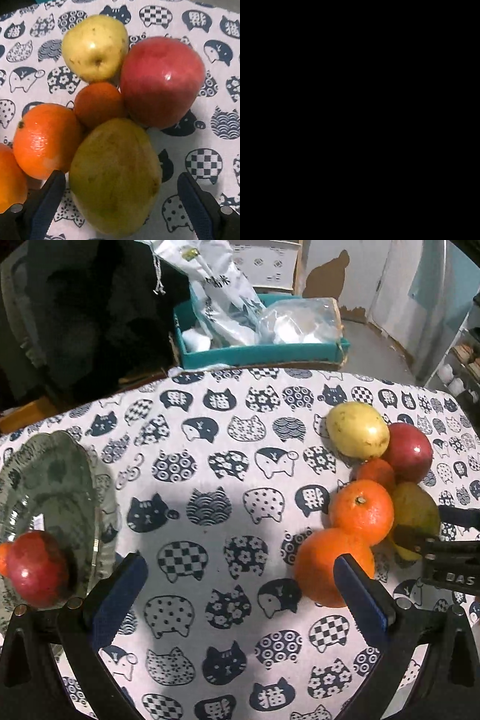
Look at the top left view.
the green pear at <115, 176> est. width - 57 millimetres
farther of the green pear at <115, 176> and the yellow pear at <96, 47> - the yellow pear
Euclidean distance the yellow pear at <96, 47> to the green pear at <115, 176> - 93 millimetres
